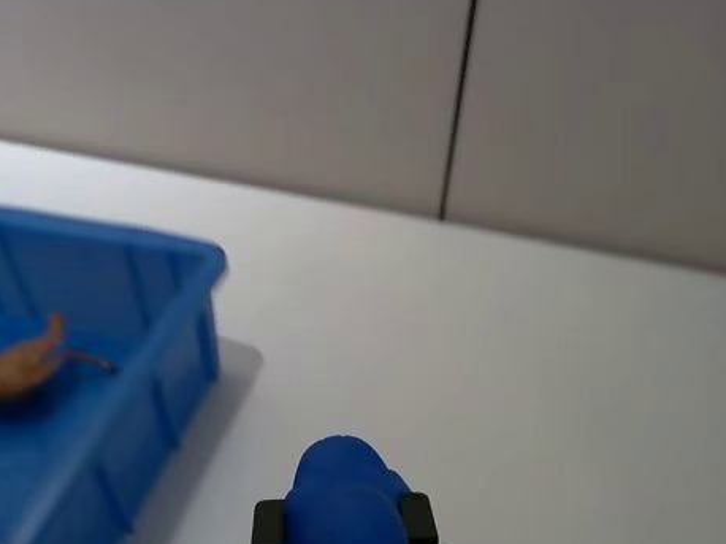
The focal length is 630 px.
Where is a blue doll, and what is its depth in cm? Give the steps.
Location: (346, 540)
Edges: (286, 535), (408, 535)
Size in the image = 408 - 286 = 122 px
Physical size: about 3.1 cm
Depth = focal length * physical size / size in the image = 630 * 3.1 / 122 = 16.0 cm
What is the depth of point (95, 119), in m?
0.494
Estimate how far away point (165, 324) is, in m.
0.258
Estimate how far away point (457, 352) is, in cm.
34.7
